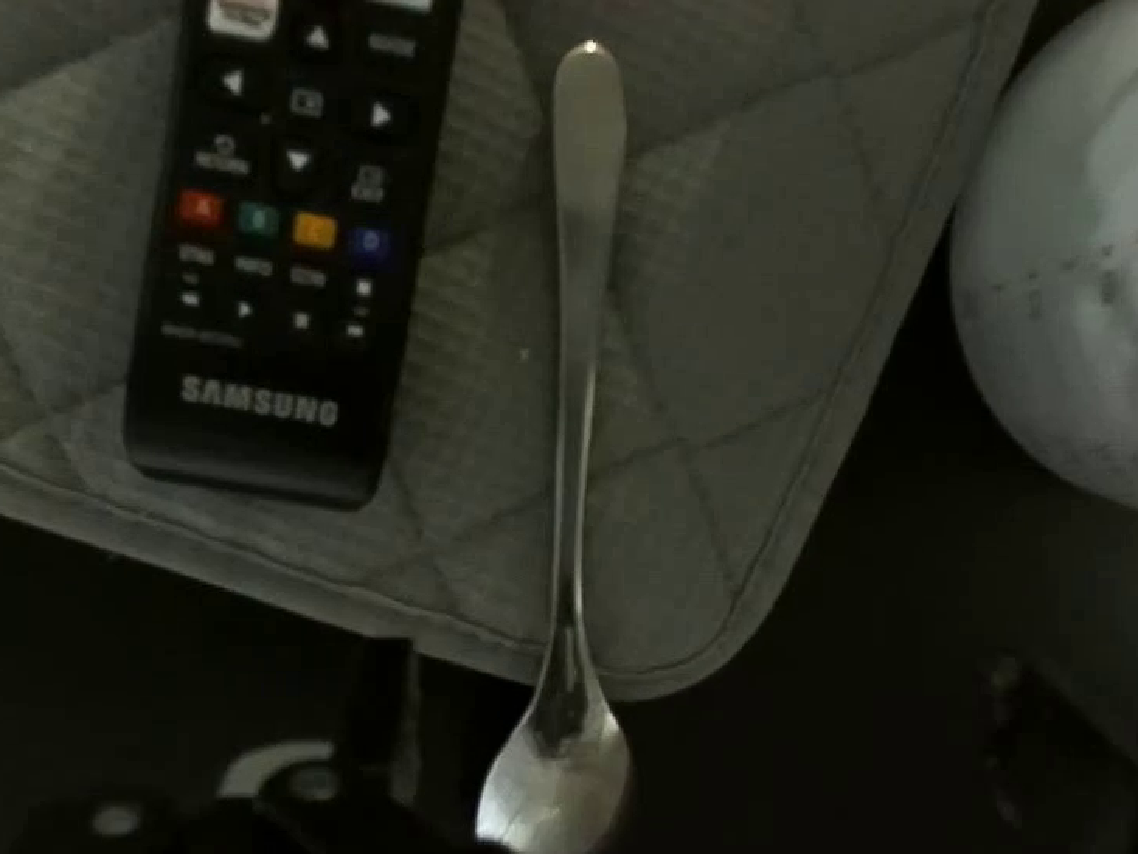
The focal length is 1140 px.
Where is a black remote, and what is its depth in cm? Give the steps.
Location: (312, 75)
Endpoints: (157, 214), (418, 256)
Size in pixels = √((418 − 157)² + (256 − 214)²) = 264 px
True size ≈ 4.2 cm
Depth = focal length × true size ÷ size in pixels = 1140 × 4.2 ÷ 264 = 18.1 cm
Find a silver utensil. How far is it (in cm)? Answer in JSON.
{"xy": [555, 789], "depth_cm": 23.2}
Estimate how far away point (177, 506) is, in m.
0.213
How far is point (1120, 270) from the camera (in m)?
0.173
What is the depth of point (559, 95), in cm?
20.5
